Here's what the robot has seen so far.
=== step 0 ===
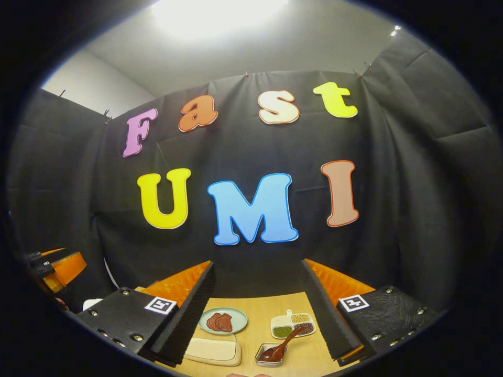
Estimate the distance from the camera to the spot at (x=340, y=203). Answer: about 60.0 centimetres
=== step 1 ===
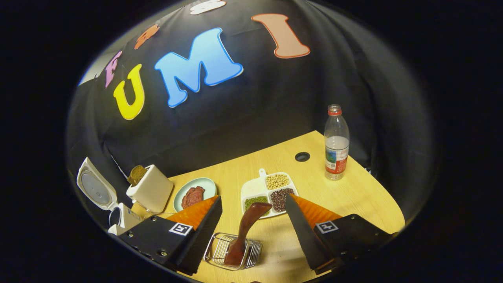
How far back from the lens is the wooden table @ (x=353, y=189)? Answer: about 20.7 centimetres
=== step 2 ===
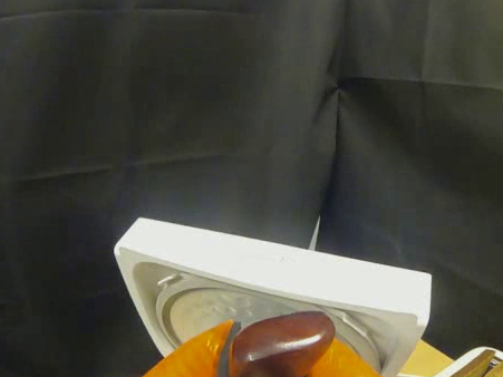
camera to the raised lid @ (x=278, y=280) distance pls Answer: about 19.8 centimetres
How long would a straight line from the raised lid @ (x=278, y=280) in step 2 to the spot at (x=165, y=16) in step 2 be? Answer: about 69.7 centimetres
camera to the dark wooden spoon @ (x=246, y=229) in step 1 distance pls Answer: about 13.3 centimetres
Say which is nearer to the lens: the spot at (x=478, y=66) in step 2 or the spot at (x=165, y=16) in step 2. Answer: the spot at (x=478, y=66) in step 2
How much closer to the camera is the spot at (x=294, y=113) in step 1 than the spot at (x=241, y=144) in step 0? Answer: 27.0 centimetres
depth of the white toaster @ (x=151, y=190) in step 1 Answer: about 35.0 centimetres
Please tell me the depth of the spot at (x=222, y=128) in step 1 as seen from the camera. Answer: about 44.3 centimetres
